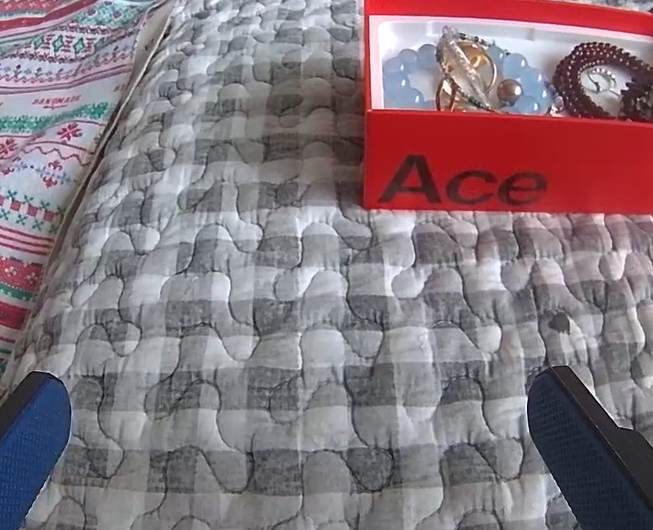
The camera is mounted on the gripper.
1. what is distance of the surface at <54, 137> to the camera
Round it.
31cm
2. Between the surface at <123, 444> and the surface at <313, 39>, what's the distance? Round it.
25cm
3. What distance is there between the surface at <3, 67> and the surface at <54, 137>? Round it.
14cm
